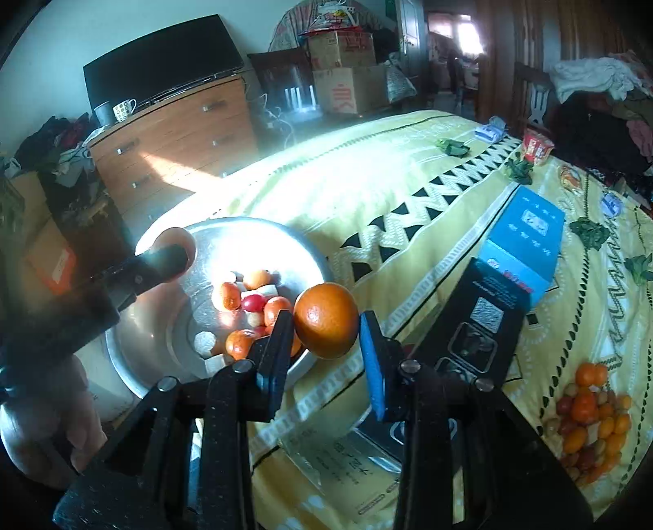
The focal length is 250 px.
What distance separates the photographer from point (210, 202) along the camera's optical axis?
54.3 centimetres

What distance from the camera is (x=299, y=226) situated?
1.484 ft

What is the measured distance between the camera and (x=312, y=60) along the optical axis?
4.386 feet

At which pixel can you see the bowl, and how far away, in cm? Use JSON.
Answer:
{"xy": [163, 355], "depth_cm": 26.3}

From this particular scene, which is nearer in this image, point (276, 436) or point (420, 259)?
point (276, 436)

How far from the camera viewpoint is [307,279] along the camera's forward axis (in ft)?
1.04

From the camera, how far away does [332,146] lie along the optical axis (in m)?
0.69

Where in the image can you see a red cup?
(537, 147)

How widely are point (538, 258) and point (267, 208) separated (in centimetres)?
47.2

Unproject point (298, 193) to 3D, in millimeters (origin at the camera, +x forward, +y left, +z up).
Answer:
(535, 51, 144)

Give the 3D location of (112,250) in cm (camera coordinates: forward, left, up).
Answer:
(91.3, 103.2, 4.3)

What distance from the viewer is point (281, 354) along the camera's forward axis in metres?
0.09

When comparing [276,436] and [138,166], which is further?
[138,166]

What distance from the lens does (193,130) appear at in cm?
92.6

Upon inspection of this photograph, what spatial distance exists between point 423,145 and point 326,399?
0.74 m

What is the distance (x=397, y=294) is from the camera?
33.0 cm

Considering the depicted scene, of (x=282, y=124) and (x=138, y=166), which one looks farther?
(x=282, y=124)

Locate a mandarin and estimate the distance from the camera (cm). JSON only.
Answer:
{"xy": [327, 320], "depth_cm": 10.6}

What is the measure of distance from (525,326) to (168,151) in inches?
51.52

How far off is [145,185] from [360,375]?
116.5 centimetres

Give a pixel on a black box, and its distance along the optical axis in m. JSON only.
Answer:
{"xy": [486, 318], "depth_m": 0.162}

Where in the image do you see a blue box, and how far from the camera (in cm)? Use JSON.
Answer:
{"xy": [527, 241], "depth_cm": 19.1}
